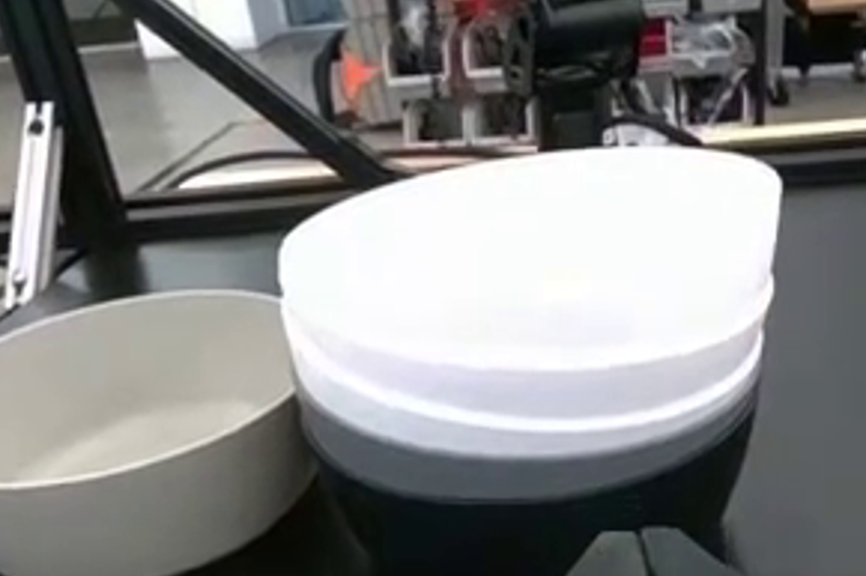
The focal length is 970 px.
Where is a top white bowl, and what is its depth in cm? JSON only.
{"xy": [640, 222], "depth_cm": 34.3}
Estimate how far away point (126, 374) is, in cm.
43.4
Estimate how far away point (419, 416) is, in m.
0.267
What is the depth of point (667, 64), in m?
2.180
